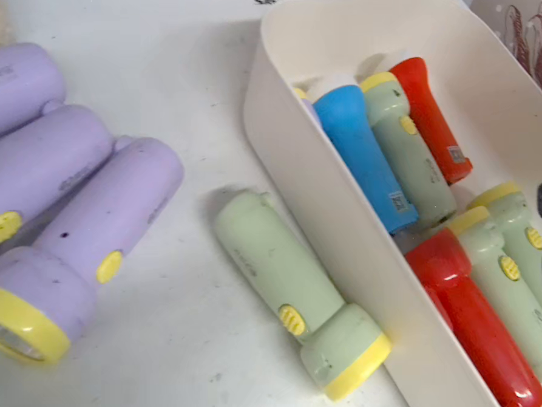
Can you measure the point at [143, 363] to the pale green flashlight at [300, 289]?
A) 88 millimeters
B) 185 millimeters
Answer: A
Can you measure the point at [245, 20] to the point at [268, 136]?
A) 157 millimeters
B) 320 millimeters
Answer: A
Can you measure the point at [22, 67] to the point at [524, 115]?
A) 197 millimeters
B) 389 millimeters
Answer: B
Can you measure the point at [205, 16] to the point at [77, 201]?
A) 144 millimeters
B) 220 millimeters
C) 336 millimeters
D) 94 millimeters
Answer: B
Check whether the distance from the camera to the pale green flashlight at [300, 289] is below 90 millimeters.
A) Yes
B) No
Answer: B
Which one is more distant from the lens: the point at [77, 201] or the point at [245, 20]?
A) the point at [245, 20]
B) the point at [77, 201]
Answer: A
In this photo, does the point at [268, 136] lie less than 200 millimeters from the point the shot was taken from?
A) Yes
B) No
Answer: B
